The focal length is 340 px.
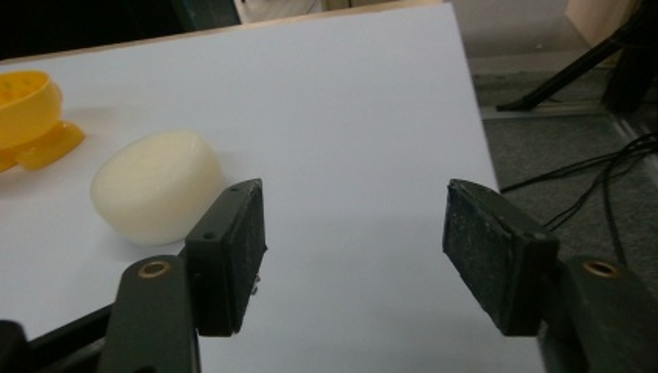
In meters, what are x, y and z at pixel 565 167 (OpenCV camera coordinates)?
(0.640, -0.055, 0.899)

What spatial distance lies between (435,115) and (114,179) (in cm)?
18.7

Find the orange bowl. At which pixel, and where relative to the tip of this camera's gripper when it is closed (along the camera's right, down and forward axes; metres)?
(27, 117), offset (-0.222, -0.058, 0.125)

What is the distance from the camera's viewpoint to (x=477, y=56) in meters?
1.322

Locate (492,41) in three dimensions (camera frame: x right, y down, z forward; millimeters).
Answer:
(629, -557, 1275)

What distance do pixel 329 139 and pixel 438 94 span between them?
0.268 feet

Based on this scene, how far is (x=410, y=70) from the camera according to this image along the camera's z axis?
10.23 inches

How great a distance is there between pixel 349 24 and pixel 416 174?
24.6cm

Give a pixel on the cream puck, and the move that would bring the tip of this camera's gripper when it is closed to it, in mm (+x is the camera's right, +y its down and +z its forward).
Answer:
(155, 187), offset (-92, -8, 51)

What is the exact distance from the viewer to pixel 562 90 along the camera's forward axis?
43.24 inches

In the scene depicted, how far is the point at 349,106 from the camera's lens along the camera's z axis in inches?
9.51

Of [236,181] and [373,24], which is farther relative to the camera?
[373,24]

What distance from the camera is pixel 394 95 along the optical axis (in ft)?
0.786

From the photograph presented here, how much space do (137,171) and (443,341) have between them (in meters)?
0.162

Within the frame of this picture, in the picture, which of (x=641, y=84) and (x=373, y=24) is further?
(x=641, y=84)

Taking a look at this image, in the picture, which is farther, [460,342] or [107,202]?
[107,202]

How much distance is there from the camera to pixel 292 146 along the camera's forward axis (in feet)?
0.724

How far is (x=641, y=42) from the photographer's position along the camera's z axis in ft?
2.863

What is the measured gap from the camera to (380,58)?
28.6 cm
